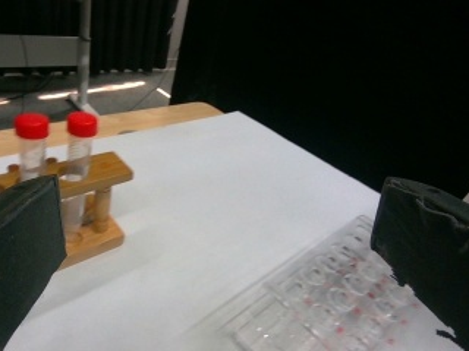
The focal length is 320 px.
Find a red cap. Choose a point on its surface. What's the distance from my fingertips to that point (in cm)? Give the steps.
Where the fingertips would meet: pixel (214, 196), depth ≈ 11.4 cm
Red cap: pixel (81, 120), depth ≈ 21.8 cm
Forward = object depth − fingertip depth = 21.8 − 11.4 = 10.4 cm
Right of the fingertips ≈ -8.2 cm
Down from the fingertips ≈ -4.5 cm
Distance = √(forward² + right² + down²) = √(10.4² + (-8.2)² + (-4.5)²) = 14.0 cm
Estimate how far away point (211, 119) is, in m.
0.598
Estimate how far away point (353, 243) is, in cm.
27.5
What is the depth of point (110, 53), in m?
2.294
